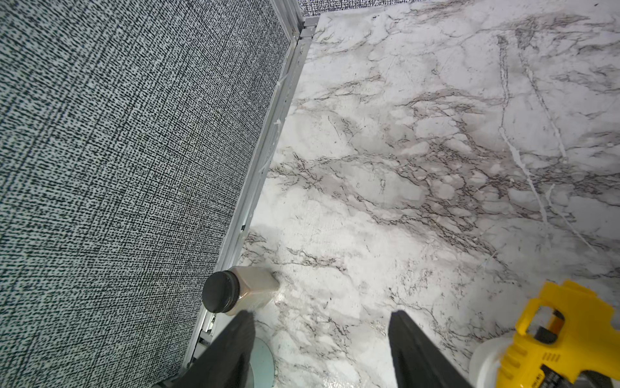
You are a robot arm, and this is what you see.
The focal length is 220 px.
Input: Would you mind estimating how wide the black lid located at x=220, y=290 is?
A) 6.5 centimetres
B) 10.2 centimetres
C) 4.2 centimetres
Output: C
